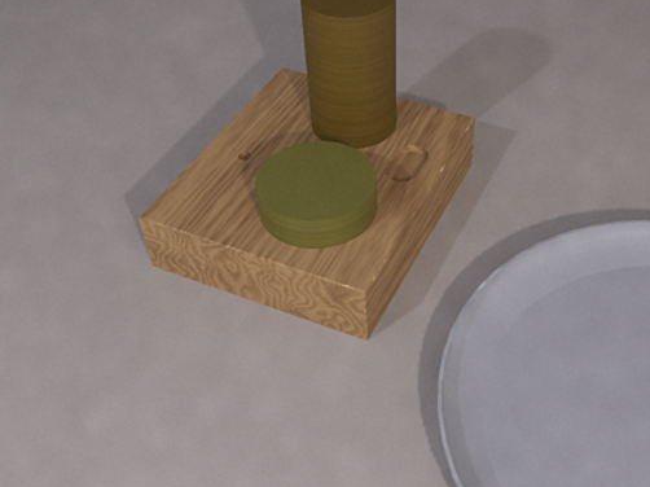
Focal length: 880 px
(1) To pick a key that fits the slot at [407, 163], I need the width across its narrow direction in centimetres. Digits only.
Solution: 1.4
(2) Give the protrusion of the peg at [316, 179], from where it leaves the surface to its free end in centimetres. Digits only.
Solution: 1.5
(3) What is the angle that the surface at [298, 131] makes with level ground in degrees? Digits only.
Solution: 0
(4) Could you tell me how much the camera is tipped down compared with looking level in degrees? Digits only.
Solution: 45
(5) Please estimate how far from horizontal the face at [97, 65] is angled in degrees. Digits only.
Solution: 0
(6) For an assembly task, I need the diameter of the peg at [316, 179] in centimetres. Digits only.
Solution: 4.9
